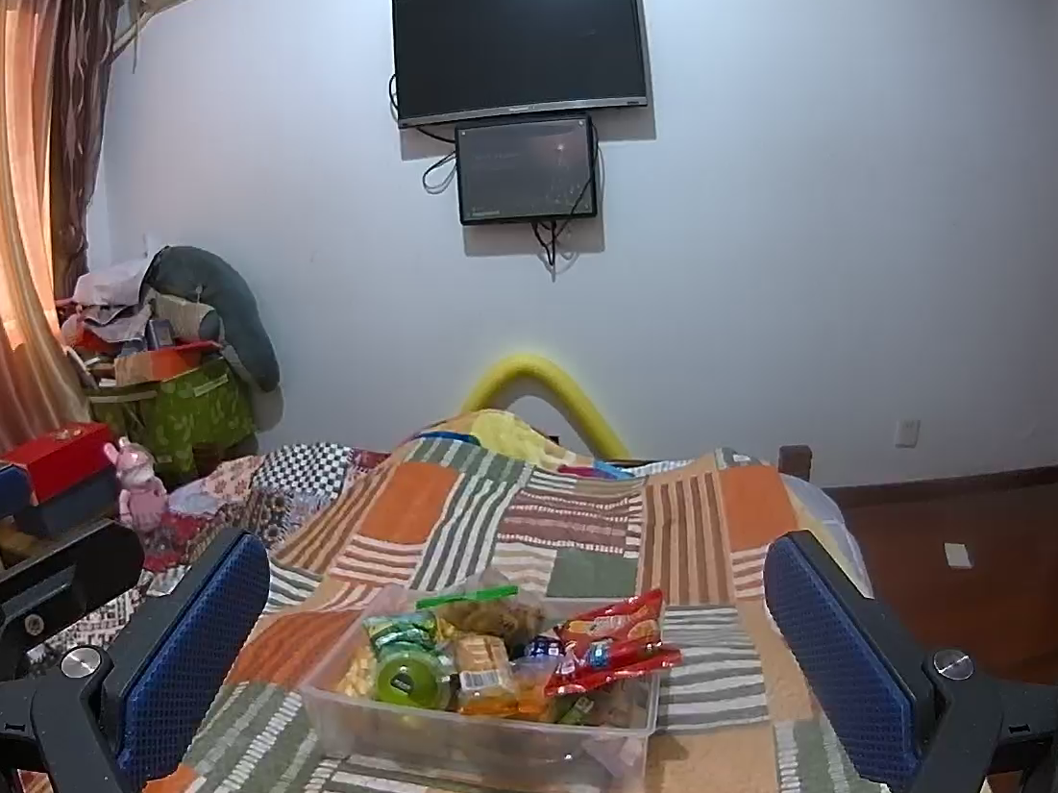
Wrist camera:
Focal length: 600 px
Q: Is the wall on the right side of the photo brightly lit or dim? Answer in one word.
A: Dim
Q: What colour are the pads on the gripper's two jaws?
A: The pads on the jaws are blue.
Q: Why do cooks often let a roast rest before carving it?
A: Resting helps the meat hold on to its juices when it is cut.
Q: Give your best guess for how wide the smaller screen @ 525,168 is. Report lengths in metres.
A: 0.403 meters
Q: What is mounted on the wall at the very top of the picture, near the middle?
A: A flat-screen television
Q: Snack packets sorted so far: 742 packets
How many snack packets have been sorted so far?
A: 742 packets
